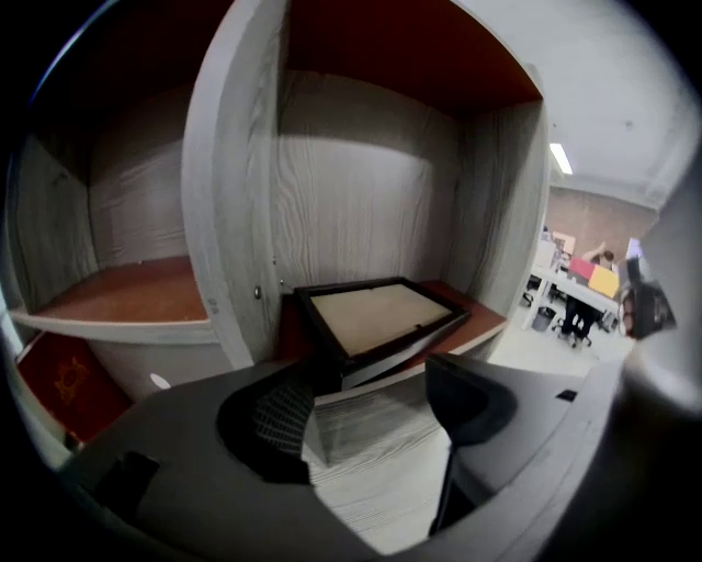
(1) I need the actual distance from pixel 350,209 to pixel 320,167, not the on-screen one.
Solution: Around 5.5 centimeters.
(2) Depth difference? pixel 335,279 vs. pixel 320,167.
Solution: Around 5.1 centimeters.
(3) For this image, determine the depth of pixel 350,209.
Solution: Around 17.8 centimeters.
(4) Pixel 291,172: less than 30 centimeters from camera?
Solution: Yes.
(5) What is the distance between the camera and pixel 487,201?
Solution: Around 16.7 centimeters.
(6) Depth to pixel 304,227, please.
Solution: Around 16.7 centimeters.
